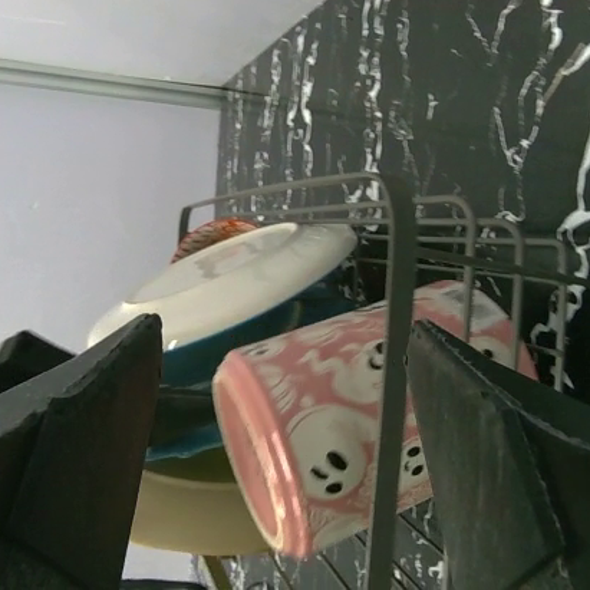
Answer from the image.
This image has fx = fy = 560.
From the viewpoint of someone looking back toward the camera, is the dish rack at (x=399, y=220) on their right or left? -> left
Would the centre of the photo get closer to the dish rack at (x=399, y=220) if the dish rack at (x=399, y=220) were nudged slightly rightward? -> no
